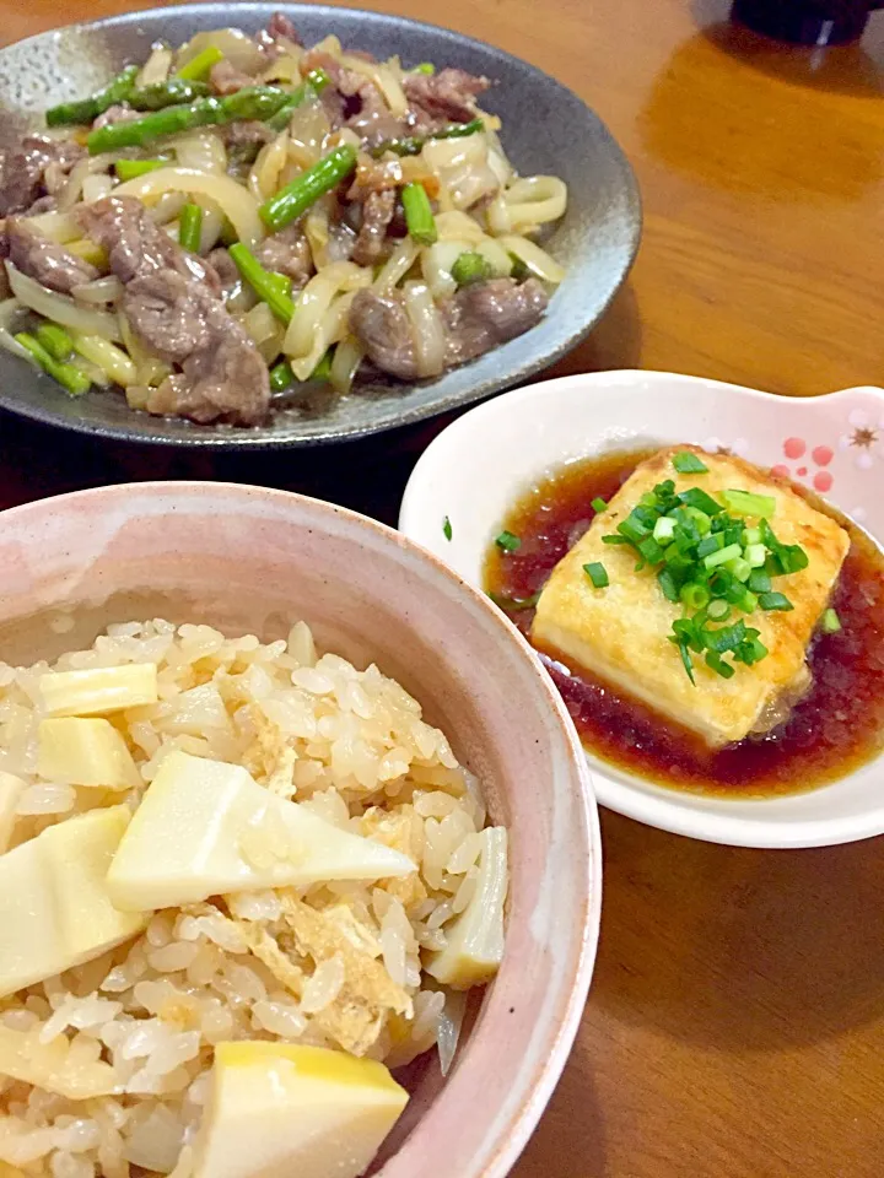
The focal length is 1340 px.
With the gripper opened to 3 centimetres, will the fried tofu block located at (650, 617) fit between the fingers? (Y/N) N.
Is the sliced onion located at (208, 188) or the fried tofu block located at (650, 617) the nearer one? The fried tofu block.
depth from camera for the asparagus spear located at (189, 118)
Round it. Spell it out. Thirty-nine centimetres.
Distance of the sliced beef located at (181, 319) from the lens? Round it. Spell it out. Thirty-five centimetres.
